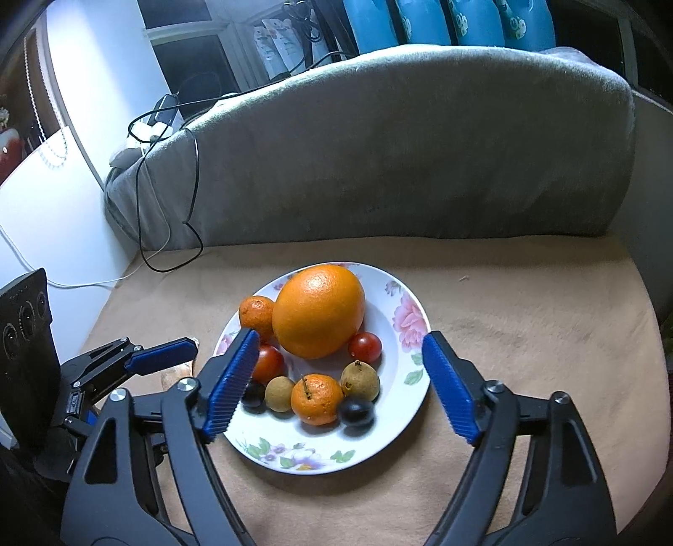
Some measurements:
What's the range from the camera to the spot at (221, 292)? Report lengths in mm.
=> Roughly 303 mm from the viewpoint.
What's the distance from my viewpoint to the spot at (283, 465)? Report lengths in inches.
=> 4.8 in or so.
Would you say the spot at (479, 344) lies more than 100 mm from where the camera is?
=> yes
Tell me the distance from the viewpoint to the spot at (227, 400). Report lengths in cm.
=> About 7.3 cm.
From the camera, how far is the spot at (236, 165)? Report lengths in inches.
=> Its depth is about 10.2 in.
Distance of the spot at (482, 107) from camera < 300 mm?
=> yes
